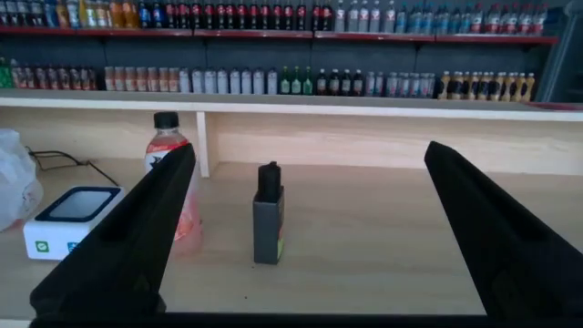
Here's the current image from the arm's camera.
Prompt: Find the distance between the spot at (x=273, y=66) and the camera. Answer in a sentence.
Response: I'd say 2.11 m.

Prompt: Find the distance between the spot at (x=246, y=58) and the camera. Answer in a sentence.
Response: I'd say 2.10 m.

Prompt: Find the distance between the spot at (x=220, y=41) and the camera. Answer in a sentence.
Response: I'd say 2.05 m.

